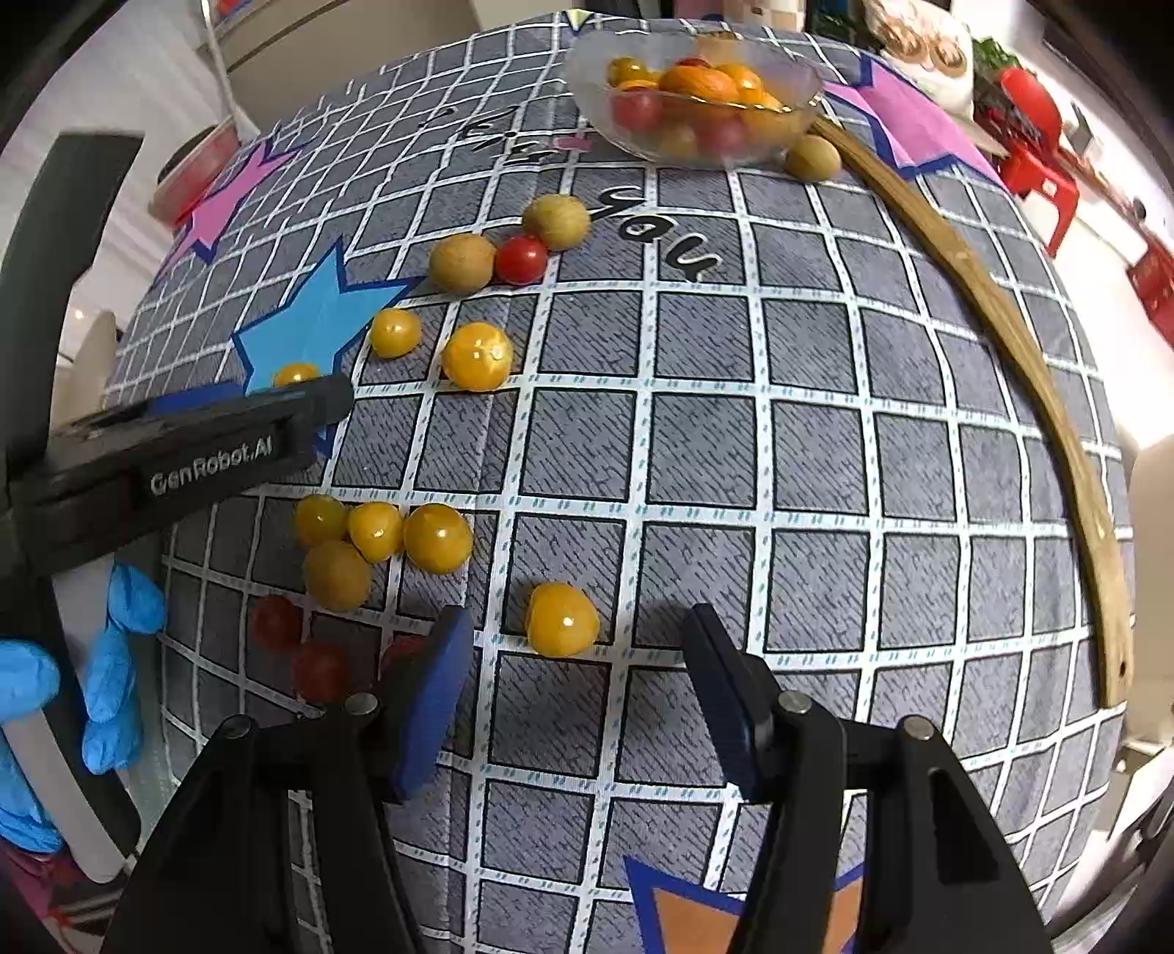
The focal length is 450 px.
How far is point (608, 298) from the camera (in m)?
0.156
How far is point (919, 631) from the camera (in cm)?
11.0
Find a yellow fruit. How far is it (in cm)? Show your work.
Pixel: (438, 538)
Opposite edges: (419, 507), (454, 570)
Size in pixels = √((454 - 419)² + (570 - 507)²) = 72 px
Physical size ≈ 2.1 cm
Depth = focal length × physical size / size in pixels = 450 × 2.1 / 72 = 13.1 cm
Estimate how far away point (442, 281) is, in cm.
15.4
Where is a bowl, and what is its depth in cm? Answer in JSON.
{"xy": [654, 124], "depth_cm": 14.3}
